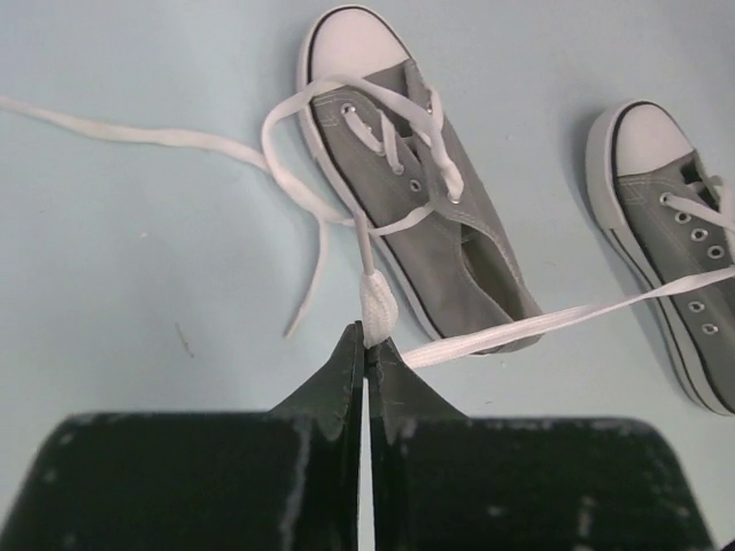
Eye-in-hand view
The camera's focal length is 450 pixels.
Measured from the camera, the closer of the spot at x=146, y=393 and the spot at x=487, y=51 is the spot at x=146, y=393.
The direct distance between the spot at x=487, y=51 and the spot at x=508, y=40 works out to 2.1cm.
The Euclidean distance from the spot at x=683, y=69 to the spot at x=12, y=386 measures 55.8cm.
